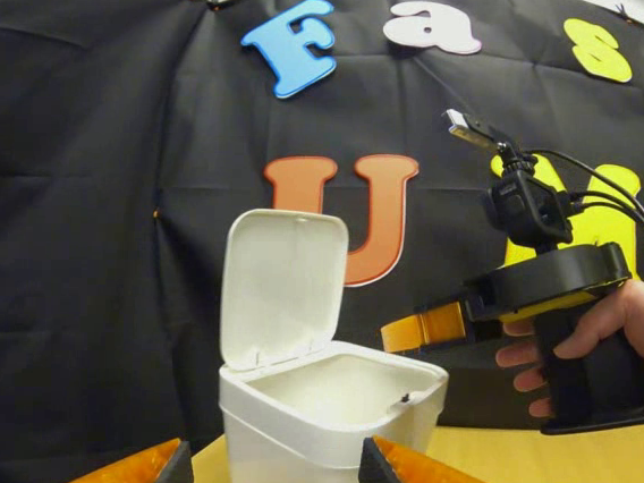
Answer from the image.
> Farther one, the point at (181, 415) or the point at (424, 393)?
The point at (181, 415)
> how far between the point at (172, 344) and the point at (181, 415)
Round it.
Approx. 22cm
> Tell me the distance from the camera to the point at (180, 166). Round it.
Approx. 79cm
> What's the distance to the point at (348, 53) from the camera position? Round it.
Approx. 76cm
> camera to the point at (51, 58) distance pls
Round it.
Approx. 53cm
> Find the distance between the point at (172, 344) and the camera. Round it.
Approx. 77cm
